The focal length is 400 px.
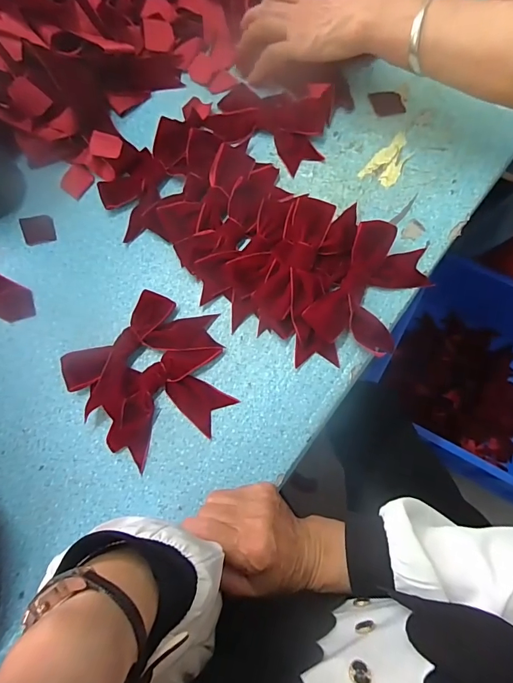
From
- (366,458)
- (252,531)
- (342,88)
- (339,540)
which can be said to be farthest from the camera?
(366,458)

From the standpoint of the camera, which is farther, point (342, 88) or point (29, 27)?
point (342, 88)

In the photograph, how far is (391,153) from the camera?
43.9 cm

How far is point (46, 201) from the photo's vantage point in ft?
1.45

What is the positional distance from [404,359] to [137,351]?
0.80m

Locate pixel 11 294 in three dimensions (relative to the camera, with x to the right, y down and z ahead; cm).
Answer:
(-24.7, -4.7, 40.8)

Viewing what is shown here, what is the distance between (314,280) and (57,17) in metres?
0.37

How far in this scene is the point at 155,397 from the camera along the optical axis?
0.38m

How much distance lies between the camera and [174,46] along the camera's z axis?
477mm

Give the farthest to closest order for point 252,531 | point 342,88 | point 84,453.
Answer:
1. point 342,88
2. point 84,453
3. point 252,531

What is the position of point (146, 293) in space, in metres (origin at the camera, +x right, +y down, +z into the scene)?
(-0.109, -0.048, 0.399)

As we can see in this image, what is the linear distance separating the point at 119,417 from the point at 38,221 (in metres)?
0.24

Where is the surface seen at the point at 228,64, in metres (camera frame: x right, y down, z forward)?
(-0.034, -0.335, 0.488)

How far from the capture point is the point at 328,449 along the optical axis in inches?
40.37

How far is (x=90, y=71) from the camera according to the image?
42.7 centimetres

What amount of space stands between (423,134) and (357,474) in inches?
31.43

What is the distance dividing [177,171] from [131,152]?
55mm

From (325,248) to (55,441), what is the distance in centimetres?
30.9

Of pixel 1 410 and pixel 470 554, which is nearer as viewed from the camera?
pixel 470 554

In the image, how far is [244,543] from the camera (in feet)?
0.94

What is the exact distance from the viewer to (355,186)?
0.43m

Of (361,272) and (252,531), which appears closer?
(252,531)

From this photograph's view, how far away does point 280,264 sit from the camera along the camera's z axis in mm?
392
